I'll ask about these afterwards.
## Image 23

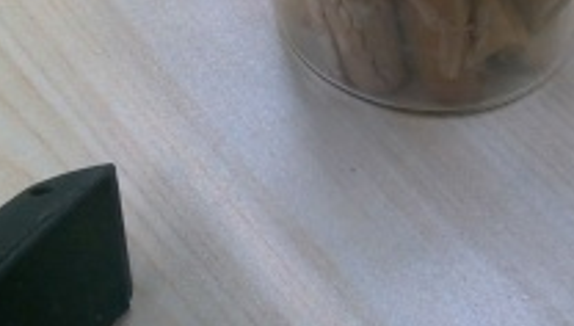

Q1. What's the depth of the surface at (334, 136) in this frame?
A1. 10.9 cm

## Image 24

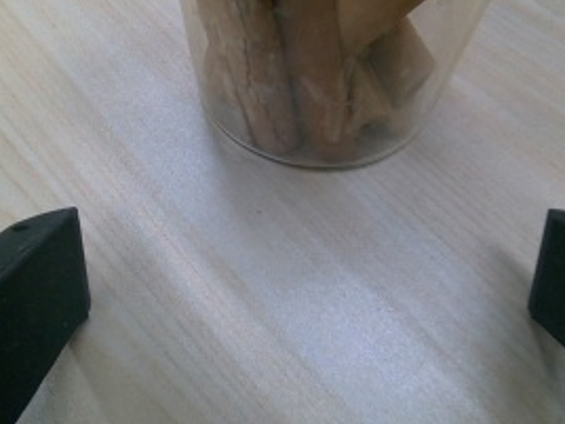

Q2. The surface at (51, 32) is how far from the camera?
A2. 12.8 cm

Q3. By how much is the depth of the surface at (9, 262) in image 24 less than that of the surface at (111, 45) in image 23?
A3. 6.2 cm

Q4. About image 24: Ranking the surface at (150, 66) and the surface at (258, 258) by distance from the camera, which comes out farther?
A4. The surface at (150, 66)

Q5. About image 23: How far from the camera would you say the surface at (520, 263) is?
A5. 9.4 cm

